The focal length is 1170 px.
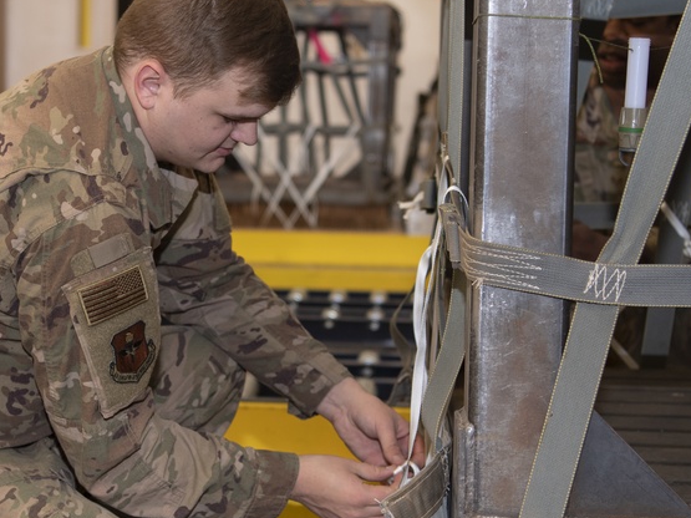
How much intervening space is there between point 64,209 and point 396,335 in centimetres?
76

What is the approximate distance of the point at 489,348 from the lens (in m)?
1.56

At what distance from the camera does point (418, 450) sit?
79.6 inches

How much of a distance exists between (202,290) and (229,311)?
2.8 inches

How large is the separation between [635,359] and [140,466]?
178 cm

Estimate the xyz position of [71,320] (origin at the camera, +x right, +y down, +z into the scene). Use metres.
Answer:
(-0.41, 0.09, 1.74)

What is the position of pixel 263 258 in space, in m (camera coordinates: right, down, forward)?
(-0.38, 0.00, 5.37)

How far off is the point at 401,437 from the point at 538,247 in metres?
0.80

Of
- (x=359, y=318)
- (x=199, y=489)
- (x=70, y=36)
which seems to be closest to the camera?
(x=199, y=489)

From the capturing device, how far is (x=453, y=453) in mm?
1658

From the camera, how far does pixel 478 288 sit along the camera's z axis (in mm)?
1560

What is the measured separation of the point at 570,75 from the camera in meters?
1.52

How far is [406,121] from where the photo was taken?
9584 mm

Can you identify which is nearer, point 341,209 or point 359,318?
point 359,318

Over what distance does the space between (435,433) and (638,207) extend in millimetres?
468

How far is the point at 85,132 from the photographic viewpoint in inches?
71.9

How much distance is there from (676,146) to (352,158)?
7.71m

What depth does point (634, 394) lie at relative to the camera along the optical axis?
2298 mm

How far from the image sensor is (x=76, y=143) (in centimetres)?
181

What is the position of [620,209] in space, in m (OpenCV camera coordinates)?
(0.35, -0.06, 1.49)

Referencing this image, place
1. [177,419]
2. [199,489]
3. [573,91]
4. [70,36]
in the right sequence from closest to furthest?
[573,91] < [199,489] < [177,419] < [70,36]

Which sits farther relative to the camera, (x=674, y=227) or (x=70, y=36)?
(x=70, y=36)
